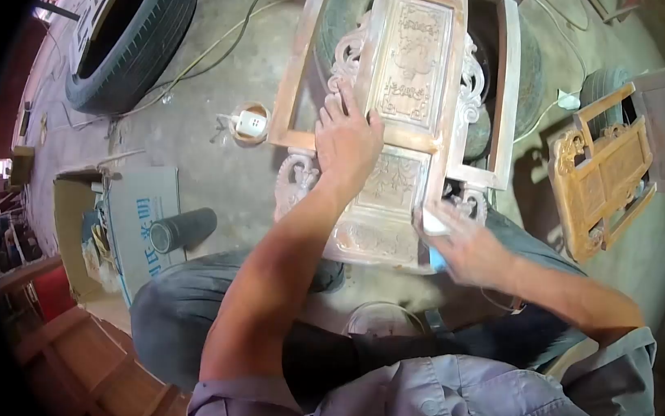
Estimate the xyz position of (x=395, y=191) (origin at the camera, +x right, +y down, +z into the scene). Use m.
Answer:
(0.099, -0.026, 0.388)

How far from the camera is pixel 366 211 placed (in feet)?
1.291

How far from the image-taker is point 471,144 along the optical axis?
393 millimetres

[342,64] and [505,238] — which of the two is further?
[505,238]

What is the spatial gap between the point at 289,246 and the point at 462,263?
24.5 centimetres

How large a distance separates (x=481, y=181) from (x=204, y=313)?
1.472 ft

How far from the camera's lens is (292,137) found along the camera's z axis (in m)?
0.395

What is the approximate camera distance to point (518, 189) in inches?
22.53

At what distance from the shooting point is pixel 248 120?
21.02 inches

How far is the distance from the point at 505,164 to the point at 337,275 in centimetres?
40.1

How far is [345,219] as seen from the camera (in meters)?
0.400

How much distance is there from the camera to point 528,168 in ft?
1.843

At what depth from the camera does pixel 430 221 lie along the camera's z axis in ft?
1.168

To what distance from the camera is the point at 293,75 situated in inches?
14.75

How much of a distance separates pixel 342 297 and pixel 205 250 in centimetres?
39.3

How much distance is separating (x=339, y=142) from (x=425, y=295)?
0.494 m

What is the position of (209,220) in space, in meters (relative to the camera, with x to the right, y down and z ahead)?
(-0.308, 0.032, 0.570)

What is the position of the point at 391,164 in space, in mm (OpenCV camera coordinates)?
(92, -70, 385)

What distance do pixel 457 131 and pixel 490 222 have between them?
230mm

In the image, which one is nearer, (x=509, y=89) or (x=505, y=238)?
(x=509, y=89)
